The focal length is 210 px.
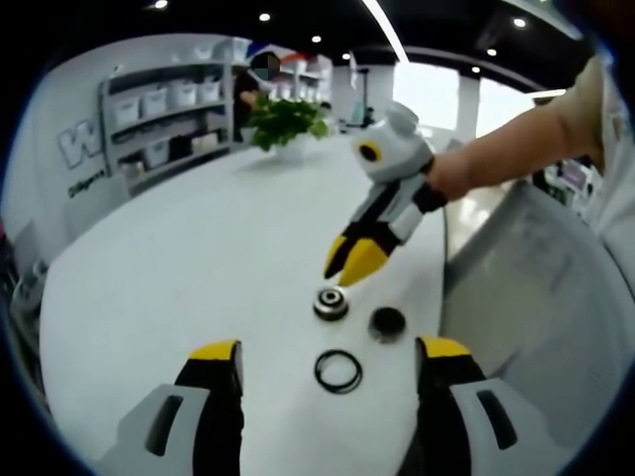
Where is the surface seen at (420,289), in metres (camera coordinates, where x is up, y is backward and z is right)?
(-0.064, -0.274, 0.135)

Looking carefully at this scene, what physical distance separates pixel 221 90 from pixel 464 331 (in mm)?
2801

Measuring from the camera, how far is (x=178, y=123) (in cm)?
179.7

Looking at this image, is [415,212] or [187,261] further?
[187,261]

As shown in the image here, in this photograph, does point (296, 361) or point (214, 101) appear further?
point (214, 101)

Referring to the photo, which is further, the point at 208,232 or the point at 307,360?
the point at 208,232

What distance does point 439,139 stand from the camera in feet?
13.064

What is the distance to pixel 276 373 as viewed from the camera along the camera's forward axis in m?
0.182

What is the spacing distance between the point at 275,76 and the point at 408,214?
3.609m

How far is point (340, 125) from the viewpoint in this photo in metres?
2.100

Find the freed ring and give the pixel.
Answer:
[339,371]

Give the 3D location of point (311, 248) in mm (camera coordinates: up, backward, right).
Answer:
(-7, -355, -23)

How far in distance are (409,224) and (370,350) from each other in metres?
0.138

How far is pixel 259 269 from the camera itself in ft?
1.023

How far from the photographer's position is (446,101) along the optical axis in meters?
3.412

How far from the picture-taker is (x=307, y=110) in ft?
2.316

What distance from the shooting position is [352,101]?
4118 millimetres

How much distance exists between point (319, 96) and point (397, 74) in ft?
6.741
